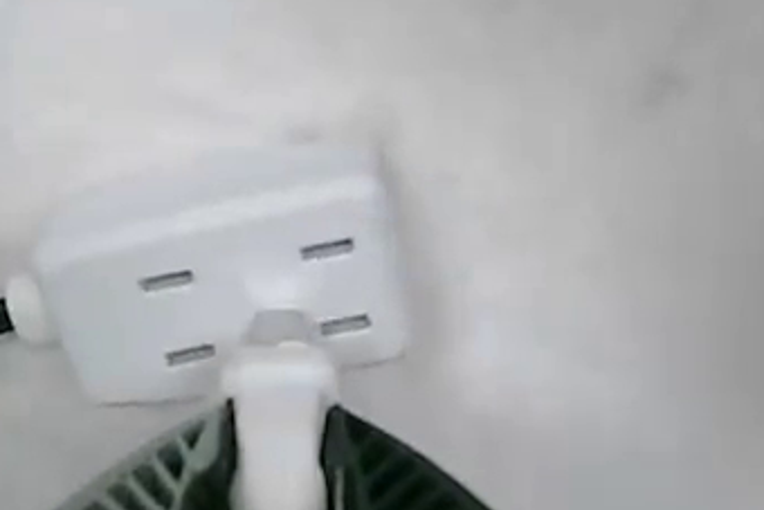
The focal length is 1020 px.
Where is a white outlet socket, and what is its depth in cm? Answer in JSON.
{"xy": [153, 270], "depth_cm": 14.1}
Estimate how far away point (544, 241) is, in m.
0.156
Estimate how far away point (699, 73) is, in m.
0.144
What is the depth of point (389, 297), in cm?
14.7
